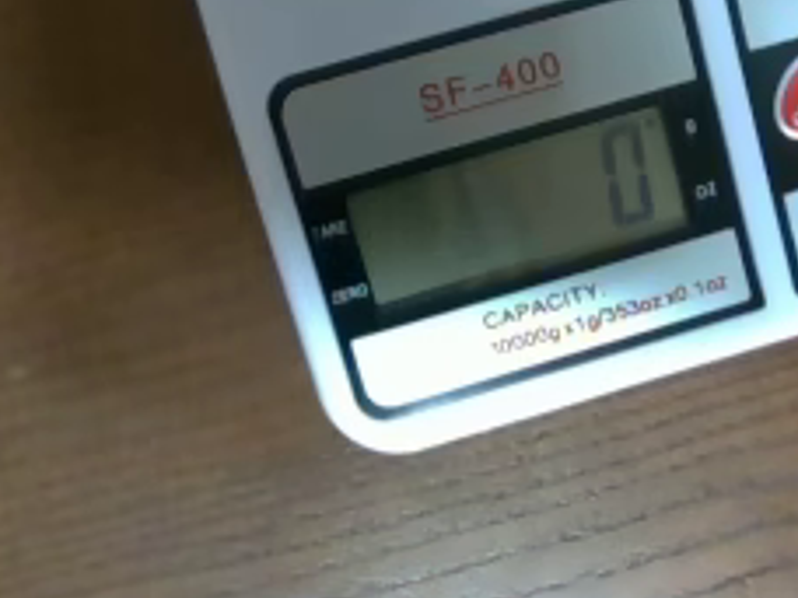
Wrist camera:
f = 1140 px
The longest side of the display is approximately 52 millimeters.
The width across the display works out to 19 millimeters.
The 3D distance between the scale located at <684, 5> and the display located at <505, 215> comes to 43 millimeters.
